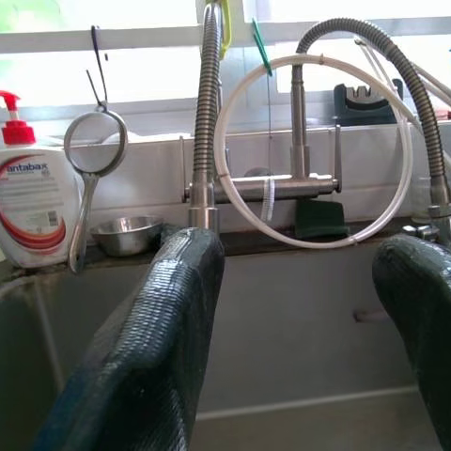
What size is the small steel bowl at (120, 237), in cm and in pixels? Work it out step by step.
Real size ≈ 7.3 cm
Opposite edges: (94, 239), (161, 234)
Size in pixels = sqrt((161 - 94)^2 + (239 - 234)^2) = 67 px
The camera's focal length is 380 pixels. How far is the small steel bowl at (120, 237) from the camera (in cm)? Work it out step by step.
Distance from the camera = focal length * real size / size in pixels = 380 * 7.3 / 67 = 41.4 cm
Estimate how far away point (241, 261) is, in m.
0.44
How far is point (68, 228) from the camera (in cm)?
42.4
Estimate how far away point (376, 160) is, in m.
0.50
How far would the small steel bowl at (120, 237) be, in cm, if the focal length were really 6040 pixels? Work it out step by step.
Distance from the camera = focal length * real size / size in pixels = 6040 * 7.3 / 67 = 658.1 cm
